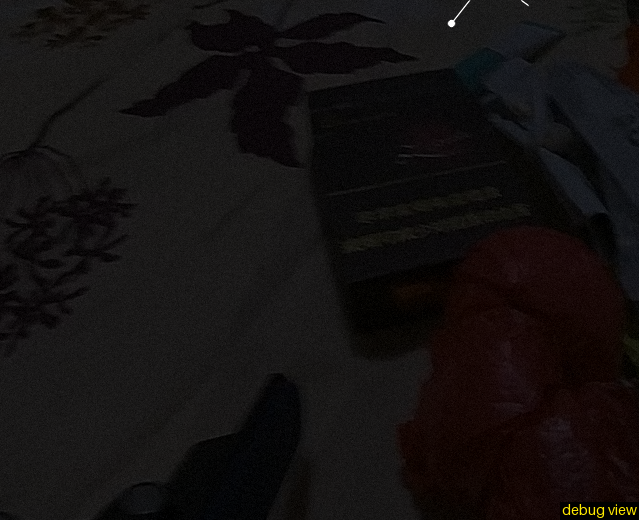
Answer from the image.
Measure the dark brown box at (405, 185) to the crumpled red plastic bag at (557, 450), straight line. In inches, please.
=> 3.6 inches
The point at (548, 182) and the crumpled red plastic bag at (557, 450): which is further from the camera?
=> The point at (548, 182)
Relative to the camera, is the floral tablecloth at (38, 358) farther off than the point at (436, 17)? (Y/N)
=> N
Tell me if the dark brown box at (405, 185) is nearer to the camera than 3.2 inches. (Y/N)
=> N
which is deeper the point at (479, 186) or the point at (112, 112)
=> The point at (112, 112)
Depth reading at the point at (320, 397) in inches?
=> 5.7 inches
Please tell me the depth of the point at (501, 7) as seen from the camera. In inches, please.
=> 10.7 inches
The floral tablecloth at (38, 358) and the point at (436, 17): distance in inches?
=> 9.2 inches
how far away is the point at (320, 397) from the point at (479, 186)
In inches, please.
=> 2.8 inches
